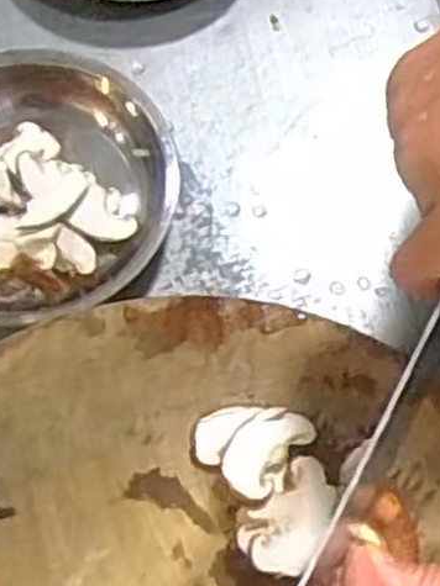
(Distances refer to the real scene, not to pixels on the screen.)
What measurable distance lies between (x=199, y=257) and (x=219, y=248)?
11 mm

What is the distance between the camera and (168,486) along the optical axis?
0.393 m

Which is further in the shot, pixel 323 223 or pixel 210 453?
pixel 323 223

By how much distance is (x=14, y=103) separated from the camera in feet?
1.619

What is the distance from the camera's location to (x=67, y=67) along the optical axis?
0.492m

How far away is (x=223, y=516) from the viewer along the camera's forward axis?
0.388 meters

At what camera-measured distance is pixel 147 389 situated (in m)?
0.408

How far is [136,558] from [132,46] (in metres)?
0.286

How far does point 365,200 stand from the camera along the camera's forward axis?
490mm

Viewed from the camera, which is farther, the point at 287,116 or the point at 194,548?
the point at 287,116

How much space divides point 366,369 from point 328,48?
0.211m

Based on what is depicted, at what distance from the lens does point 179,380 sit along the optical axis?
40.9cm

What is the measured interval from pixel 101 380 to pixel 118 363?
0.011m

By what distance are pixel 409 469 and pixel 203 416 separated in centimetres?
9.4

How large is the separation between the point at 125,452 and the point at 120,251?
0.397 ft

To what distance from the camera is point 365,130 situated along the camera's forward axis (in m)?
0.511

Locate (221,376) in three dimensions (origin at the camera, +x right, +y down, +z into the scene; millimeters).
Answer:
(1, 38, 410)

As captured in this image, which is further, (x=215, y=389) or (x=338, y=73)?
(x=338, y=73)

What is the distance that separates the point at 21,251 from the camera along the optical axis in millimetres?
452

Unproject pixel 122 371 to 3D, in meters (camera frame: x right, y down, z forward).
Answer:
(-0.043, 0.036, 0.410)

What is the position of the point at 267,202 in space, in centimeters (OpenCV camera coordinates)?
(2.5, -4.8, 48.7)
